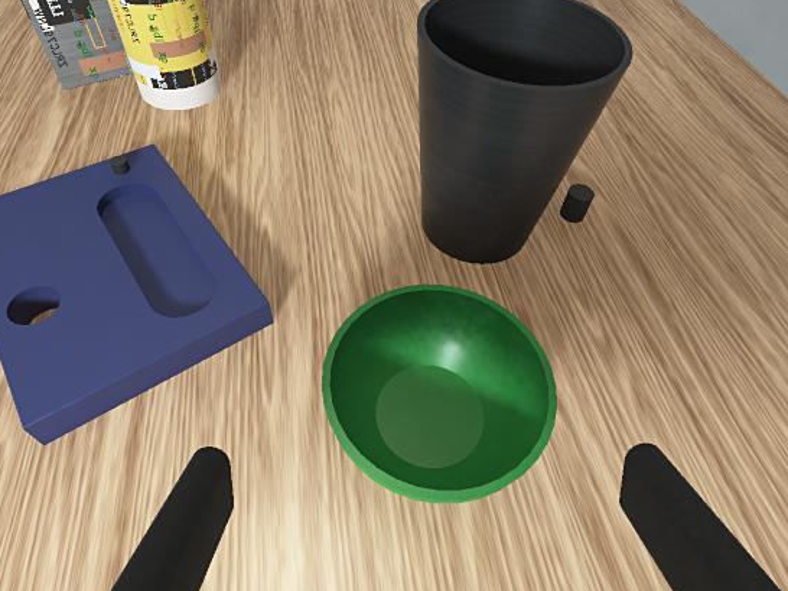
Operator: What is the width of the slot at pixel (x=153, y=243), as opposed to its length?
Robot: 0.029m
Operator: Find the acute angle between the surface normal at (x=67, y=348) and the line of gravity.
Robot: 0°
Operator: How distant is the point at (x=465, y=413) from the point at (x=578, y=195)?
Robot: 0.143m
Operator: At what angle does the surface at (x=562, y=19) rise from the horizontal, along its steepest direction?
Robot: 83°
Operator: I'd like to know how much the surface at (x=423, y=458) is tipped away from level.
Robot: 1°
